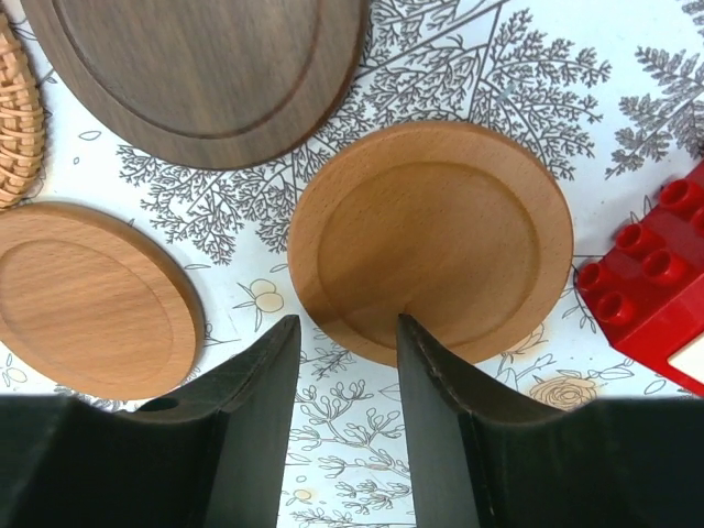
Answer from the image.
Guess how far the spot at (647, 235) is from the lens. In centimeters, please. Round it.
Close to 12 centimeters.
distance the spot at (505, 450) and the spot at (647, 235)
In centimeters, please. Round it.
About 11 centimeters apart.
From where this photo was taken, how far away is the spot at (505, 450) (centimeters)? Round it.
It's roughly 5 centimeters from the lens.
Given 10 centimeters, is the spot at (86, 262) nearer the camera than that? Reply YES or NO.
NO
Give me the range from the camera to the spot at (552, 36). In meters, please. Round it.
Roughly 0.11 meters.
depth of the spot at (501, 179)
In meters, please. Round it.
Close to 0.12 meters.
